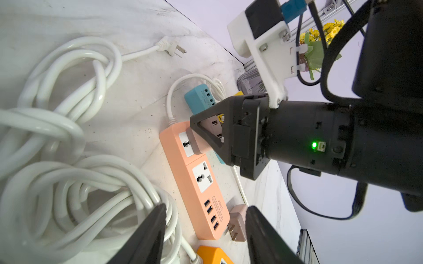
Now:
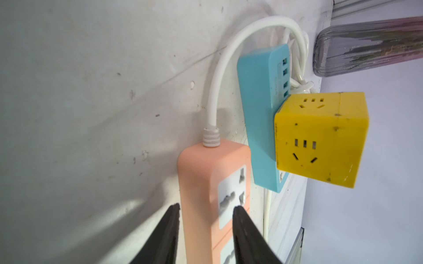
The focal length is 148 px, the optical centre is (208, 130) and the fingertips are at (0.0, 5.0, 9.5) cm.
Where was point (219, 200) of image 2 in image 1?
[181, 141]
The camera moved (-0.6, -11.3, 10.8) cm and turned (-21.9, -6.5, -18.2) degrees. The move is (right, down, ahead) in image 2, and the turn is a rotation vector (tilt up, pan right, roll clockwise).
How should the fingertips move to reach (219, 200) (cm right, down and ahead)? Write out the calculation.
In image 1: (181, 141)
Lens distortion: small
With the camera's turn undone = (181, 141) rotated by (21.9, 6.5, 18.2) degrees = (204, 77)
Parallax in y = 77 − 200 = -123 px
Pixels from centre = 77 − 130 = -53 px
Depth = (focal length × move down − pixels from centre × move ahead) / parallax = (148 × (-11.3) − (-53) × 10.8) / (-123) = (-1672.4 − (-572.4)) / (-123) = -1100 / (-123) = 8.9 cm
Right of the camera ≈ 0.6 cm
Down from the camera ≈ 4.0 cm
From the fingertips = (right, down, depth) − fingertips = (0.6, 4.0, 8.9) − (0.0, 5.0, 9.5) = (0.6, -1.0, -0.6) cm
Would the fingertips close on that exact spot? maybe
